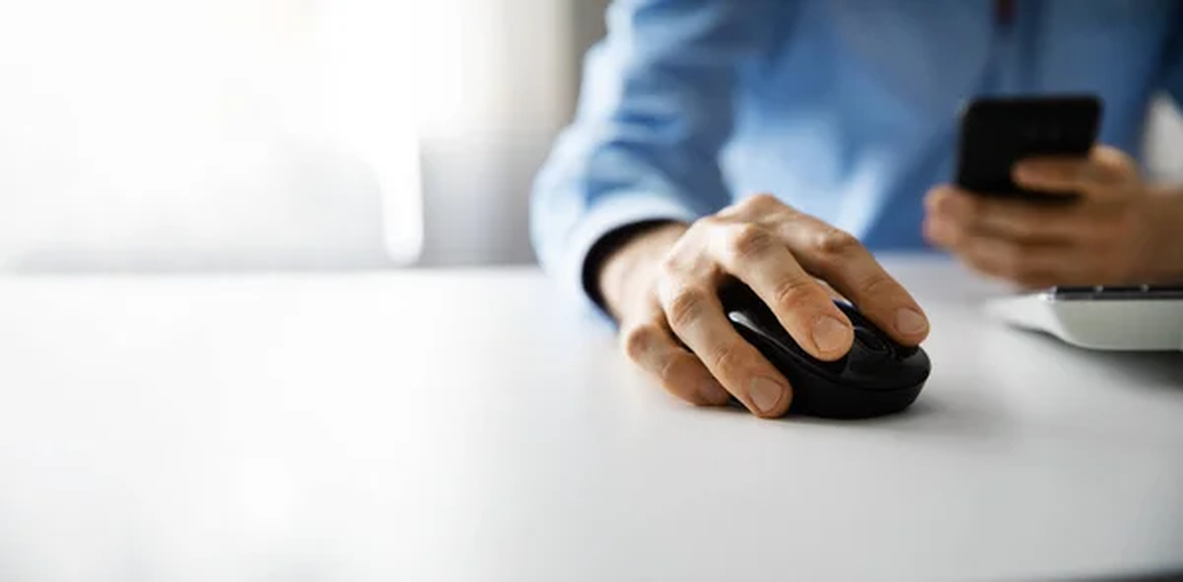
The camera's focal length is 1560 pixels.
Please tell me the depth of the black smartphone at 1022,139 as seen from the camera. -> approximately 820 mm
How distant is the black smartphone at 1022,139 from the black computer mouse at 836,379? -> approximately 301 mm
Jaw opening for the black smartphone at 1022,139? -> approximately 81 mm
